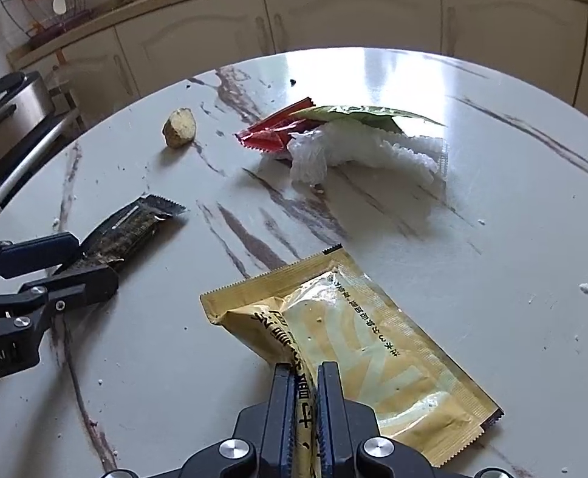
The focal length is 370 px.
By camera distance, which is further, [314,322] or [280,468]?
[314,322]

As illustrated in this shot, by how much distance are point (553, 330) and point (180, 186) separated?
214 millimetres

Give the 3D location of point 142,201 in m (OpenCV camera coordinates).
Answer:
(-0.089, -0.024, 0.210)

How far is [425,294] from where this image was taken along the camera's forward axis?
14.3cm

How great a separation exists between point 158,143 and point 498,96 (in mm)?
277

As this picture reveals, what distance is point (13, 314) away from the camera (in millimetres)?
129

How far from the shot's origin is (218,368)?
0.445ft

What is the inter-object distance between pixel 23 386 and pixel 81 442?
2.11 inches

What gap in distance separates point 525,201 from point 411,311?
3.83 inches

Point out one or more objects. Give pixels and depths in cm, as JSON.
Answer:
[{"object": "yellow sachet", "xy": [369, 347], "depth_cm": 12.2}]

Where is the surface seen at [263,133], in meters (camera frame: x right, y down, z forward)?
(-0.018, -0.063, 0.218)

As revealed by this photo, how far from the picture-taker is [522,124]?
0.227 m

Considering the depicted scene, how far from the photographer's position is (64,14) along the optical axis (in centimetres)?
87.8

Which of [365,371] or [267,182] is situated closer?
[365,371]

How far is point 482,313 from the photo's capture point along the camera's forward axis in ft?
0.435

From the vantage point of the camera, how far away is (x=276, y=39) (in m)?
0.810

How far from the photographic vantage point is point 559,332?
11.9cm
